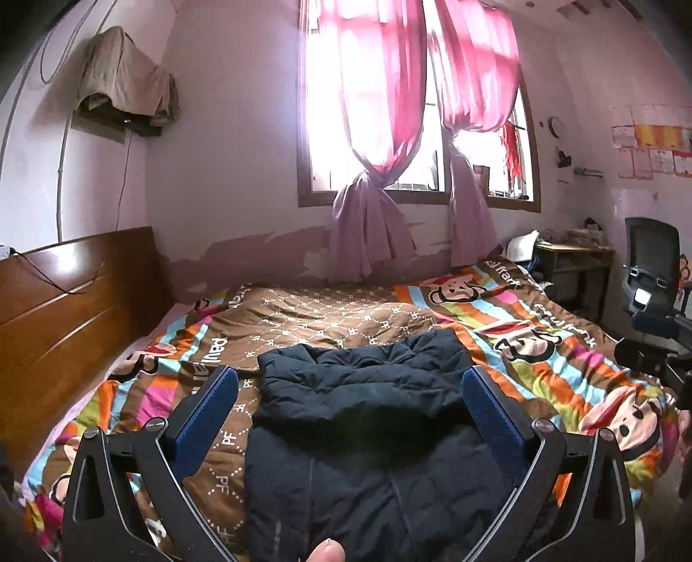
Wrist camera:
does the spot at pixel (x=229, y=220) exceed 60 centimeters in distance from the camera yes
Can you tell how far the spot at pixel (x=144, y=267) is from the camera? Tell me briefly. 104.8 centimeters.
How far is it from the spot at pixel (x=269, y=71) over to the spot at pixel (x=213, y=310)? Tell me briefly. About 135.3 centimeters apart.
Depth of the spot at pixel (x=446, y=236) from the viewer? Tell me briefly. The camera is 152.0 centimeters from the spot at pixel (x=446, y=236).
